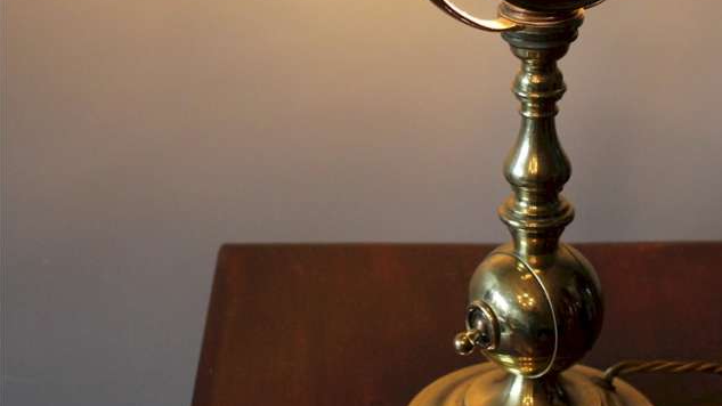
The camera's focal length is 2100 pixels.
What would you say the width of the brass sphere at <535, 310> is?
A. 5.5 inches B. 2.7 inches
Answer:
B
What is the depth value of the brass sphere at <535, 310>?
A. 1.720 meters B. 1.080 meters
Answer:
B
